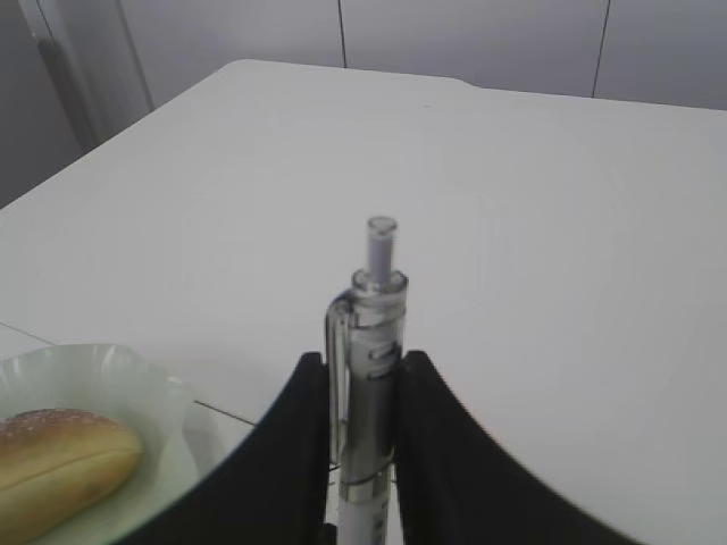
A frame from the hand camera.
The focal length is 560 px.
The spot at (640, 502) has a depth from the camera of 32.8cm.
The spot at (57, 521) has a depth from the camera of 33.6cm.
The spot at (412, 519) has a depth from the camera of 9.3cm.
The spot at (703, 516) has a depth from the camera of 31.7cm.
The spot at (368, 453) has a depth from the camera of 11.8cm.
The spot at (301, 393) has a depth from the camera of 9.7cm.
